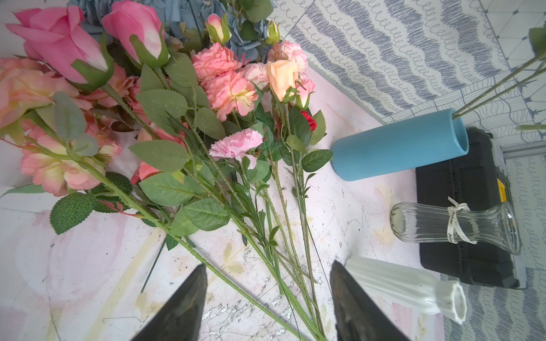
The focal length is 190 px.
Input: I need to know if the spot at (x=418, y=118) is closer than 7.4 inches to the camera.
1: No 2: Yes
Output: 1: No
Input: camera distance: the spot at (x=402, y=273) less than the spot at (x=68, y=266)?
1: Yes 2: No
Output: 2: No
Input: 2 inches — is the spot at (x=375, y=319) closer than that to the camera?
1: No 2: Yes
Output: 1: No
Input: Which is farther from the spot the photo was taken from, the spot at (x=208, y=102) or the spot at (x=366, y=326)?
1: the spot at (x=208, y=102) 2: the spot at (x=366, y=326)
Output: 1: the spot at (x=208, y=102)
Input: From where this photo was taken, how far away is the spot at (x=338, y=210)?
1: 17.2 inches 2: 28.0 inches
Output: 1: 17.2 inches
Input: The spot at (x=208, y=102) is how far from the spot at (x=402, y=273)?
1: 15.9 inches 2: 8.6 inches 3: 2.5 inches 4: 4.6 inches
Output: 1: 15.9 inches
